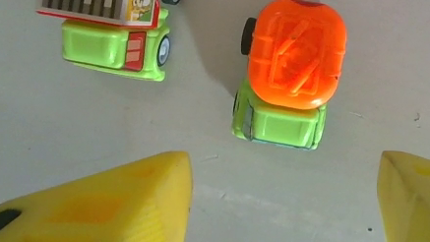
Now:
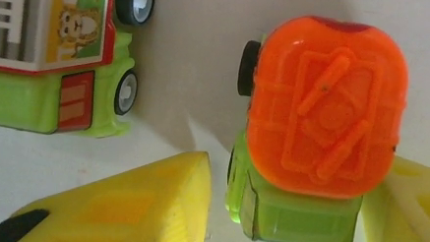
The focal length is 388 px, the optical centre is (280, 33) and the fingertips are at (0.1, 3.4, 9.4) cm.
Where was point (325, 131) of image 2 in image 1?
[294, 64]
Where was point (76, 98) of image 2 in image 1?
[135, 48]
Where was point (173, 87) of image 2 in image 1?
[195, 49]
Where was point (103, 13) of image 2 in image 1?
out of view
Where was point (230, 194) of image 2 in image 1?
[235, 120]
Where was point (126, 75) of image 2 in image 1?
[164, 38]
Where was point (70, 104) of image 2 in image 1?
[132, 51]
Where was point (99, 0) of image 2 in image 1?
out of view
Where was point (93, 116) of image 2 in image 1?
[144, 63]
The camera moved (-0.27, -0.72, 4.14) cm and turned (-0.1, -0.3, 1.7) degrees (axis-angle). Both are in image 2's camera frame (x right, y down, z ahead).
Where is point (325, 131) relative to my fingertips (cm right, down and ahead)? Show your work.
Same point in image 1: (294, 64)
Lens distortion: small
Without the rotation = (294, 64) rotated by (0.1, 0.3, -1.7) degrees = (297, 63)
Disparity in y = 63 - 131 = -68 px
Pixels from centre = 63 - 33 = 30 px
Depth = (focal length * move down - pixels from centre * move ahead) / disparity = (388 * (-0.72) - 30 * 4.14) / (-68) = (-279.36 - 124.2) / (-68) = -403.56 / (-68) = 5.9 cm
Right of the camera = (x - centre x) * depth / focal length = (325 - 280) * 5.9 / 388 = 0.7 cm
Down from the camera = (y - centre y) * depth / focal length = (131 - 33) * 5.9 / 388 = 1.5 cm
Offset = (right, down, depth) - fingertips = (0.7, 1.5, 5.9) - (0.1, 3.4, 9.4) = (0.6, -1.9, -3.5) cm
Is that point where the fingertips would close? no
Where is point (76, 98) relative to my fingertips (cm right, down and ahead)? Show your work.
Same point in image 1: (135, 48)
Lens distortion: small
Without the rotation = (135, 48) rotated by (0.1, 0.3, -1.7) degrees = (138, 52)
Disparity in x = 138 - 76 = 62 px
Pixels from centre = 138 - 280 = -142 px
Depth = (focal length * move right - pixels from centre * move ahead) / disparity = (388 * (-0.27) - (-142) * 4.14) / 62 = (-104.76 - (-587.88)) / 62 = 483.12 / 62 = 7.8 cm
Right of the camera = (x - centre x) * depth / focal length = (76 - 280) * 7.8 / 388 = -4.1 cm
Down from the camera = (y - centre y) * depth / focal length = (98 - 33) * 7.8 / 388 = 1.3 cm
Offset = (right, down, depth) - fingertips = (-4.1, 1.3, 7.8) - (0.1, 3.4, 9.4) = (-4.2, -2.1, -1.6) cm
Is that point where the fingertips would close? no
